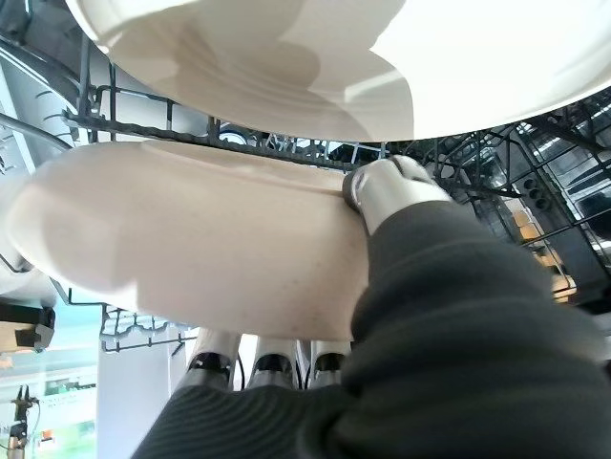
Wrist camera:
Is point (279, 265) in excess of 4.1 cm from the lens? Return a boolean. True
